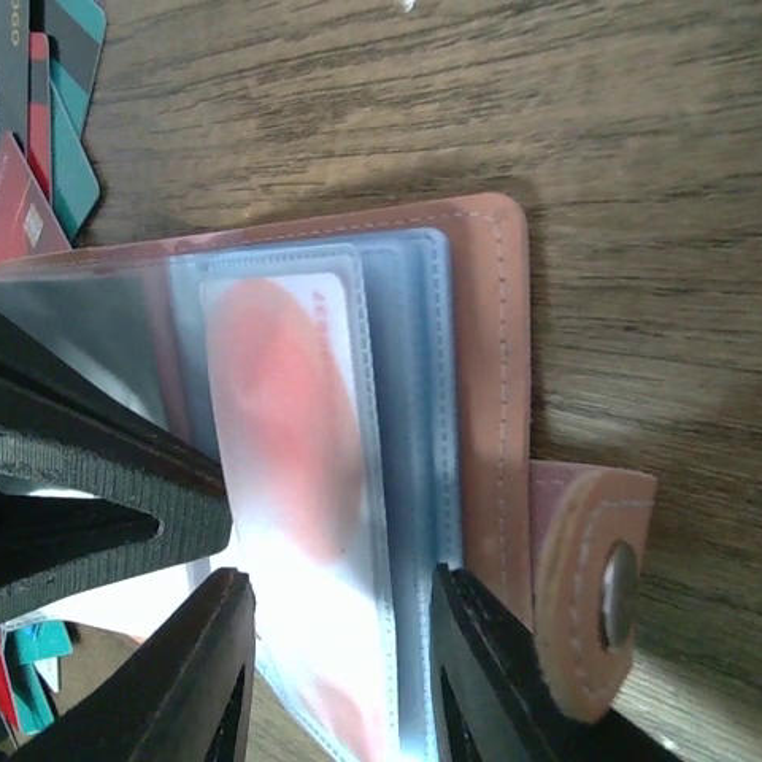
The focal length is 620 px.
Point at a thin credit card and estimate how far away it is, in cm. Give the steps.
Pixel: (40, 119)
Edges: (36, 32), (41, 186)
Size in the image = sqrt((41 - 36)**2 + (186 - 32)**2) = 154 px
True size ~ 3.9 cm
Distance = focal length * true size / size in the image = 620 * 3.9 / 154 = 15.7 cm
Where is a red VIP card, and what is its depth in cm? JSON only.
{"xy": [19, 226], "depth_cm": 18.2}
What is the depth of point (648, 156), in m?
0.08
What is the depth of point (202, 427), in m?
0.14
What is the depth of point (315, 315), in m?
0.10
